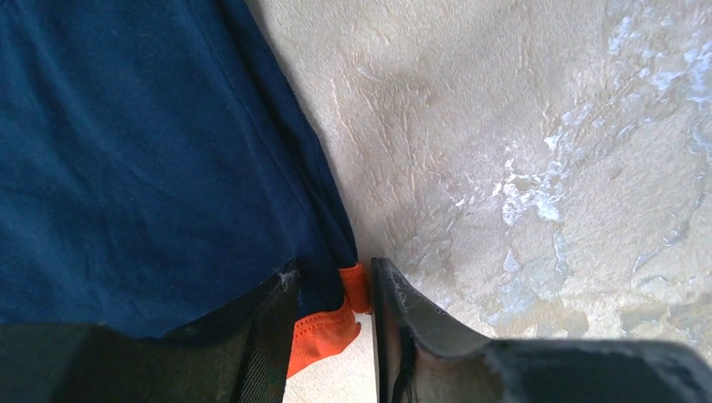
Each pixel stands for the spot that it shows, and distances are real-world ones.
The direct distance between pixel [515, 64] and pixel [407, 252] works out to eight centimetres.
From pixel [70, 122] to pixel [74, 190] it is three centimetres.
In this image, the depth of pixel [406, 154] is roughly fourteen centimetres.
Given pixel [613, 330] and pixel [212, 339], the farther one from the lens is pixel [613, 330].
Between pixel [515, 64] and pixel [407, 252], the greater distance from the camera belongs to pixel [407, 252].
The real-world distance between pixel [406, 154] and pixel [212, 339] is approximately nine centimetres.
